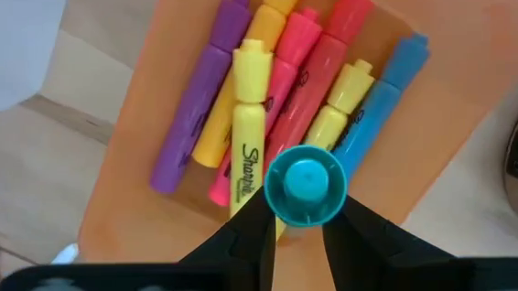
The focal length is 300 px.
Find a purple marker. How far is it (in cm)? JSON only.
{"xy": [234, 16], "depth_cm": 14.7}
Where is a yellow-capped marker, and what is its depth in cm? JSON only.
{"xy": [354, 81], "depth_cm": 15.7}
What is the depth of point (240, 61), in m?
0.146
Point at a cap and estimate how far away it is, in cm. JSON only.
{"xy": [306, 182], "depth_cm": 7.5}
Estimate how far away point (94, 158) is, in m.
0.199
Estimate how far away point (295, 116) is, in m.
0.160
